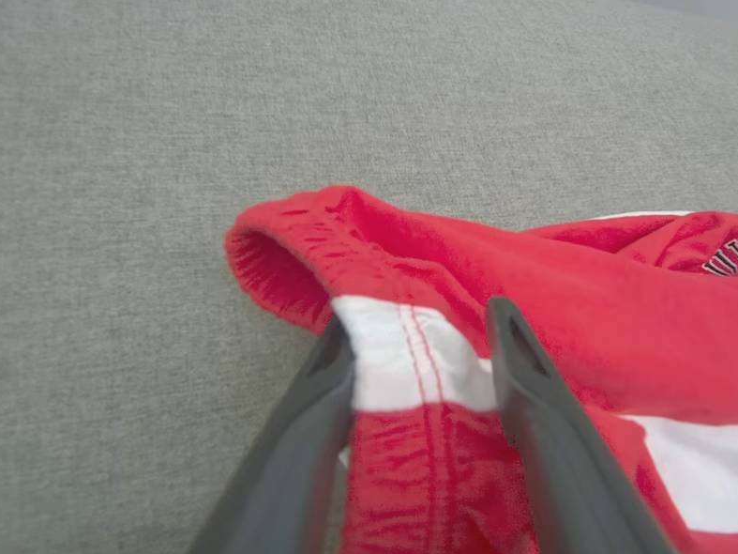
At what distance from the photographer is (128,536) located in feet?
0.44

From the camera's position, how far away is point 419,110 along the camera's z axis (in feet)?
0.67

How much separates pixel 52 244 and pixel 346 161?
0.10m

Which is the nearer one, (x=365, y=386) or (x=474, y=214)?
(x=365, y=386)

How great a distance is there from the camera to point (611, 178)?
0.21 metres

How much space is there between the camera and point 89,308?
153mm

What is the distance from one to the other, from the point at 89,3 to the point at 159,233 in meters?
0.12

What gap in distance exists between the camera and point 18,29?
0.19m

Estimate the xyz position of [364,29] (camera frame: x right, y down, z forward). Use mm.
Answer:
(-2, -119, 222)

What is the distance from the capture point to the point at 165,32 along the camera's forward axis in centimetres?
20.2

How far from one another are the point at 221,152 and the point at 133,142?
30mm

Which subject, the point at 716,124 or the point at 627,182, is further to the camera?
the point at 716,124

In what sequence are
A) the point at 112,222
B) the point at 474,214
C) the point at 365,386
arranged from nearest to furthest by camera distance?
the point at 365,386, the point at 112,222, the point at 474,214

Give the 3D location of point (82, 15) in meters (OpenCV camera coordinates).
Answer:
(-0.115, -0.106, 0.199)

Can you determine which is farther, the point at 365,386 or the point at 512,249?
the point at 512,249

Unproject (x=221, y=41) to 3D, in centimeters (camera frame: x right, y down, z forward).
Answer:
(-6.2, -10.0, 20.4)

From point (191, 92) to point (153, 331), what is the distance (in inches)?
3.82

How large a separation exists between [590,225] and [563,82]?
101mm

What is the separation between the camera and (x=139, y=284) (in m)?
0.16

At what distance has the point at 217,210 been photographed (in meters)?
0.17

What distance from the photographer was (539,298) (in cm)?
12.8

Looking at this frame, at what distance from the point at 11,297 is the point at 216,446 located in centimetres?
7.6

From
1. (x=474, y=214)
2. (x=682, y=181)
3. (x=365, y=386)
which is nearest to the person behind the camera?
(x=365, y=386)
